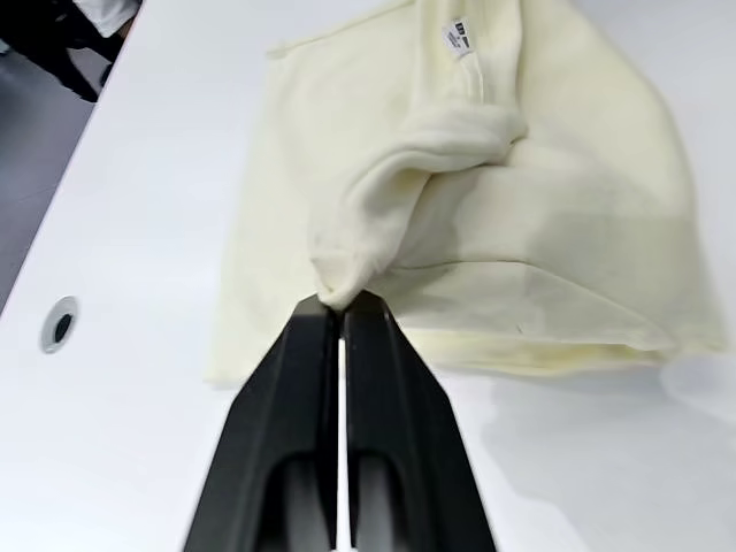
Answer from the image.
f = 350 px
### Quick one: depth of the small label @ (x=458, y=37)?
0.21 meters

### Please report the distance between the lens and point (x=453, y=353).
0.15 meters

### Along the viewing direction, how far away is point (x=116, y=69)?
0.49 meters

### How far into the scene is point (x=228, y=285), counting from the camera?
0.24 meters

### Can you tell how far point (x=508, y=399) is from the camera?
0.15 meters

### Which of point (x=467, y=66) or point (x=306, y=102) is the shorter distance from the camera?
Point (x=467, y=66)

